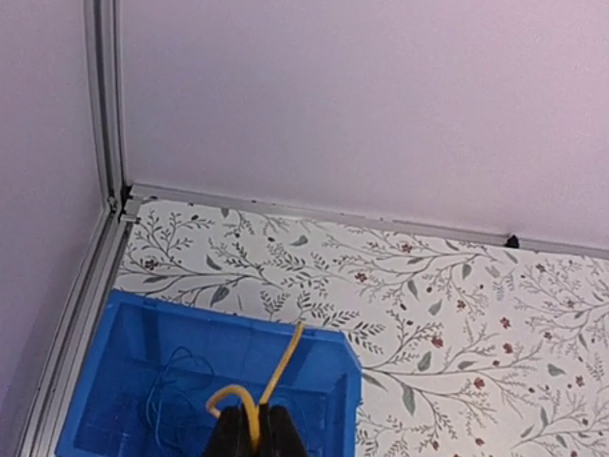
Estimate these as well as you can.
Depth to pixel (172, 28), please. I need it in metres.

about 0.445 m

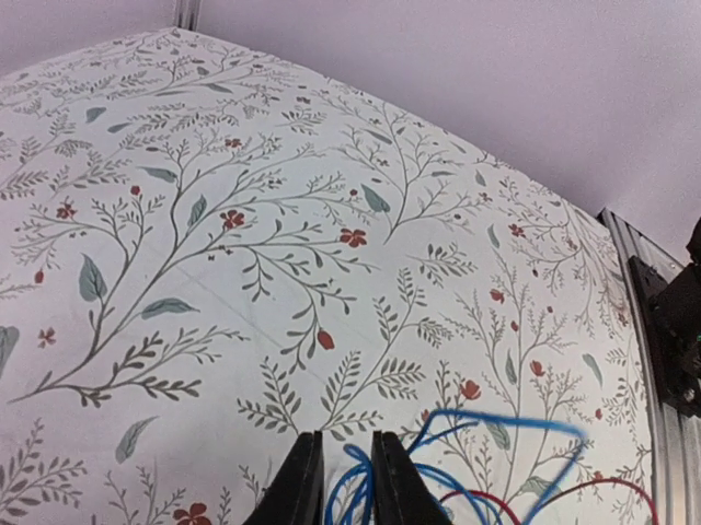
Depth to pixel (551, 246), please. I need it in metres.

about 0.308 m

